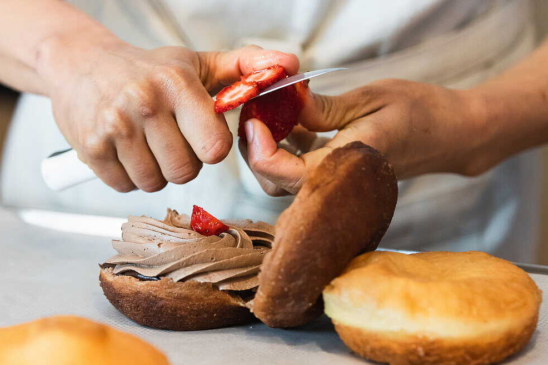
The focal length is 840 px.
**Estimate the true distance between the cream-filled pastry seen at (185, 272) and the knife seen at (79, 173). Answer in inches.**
4.9 inches or so.

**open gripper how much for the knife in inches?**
Probably around 0.8 inches.

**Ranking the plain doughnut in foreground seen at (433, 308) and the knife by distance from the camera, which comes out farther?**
The knife is more distant.

